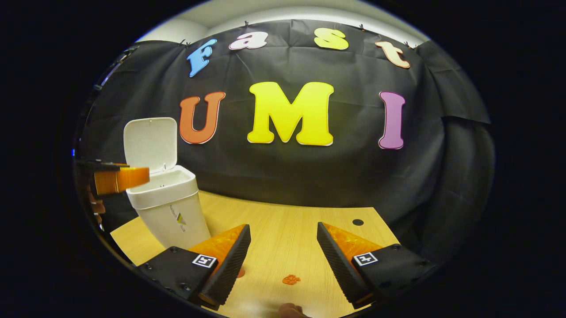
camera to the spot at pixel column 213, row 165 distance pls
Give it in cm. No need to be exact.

About 66 centimetres.

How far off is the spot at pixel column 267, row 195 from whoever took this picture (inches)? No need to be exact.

About 27 inches.

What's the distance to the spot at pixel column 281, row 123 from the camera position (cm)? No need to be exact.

About 57 centimetres.

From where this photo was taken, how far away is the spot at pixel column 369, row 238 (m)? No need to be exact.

About 0.40 metres.

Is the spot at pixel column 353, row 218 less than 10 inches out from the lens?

No.

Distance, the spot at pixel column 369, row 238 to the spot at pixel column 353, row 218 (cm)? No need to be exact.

About 16 centimetres.

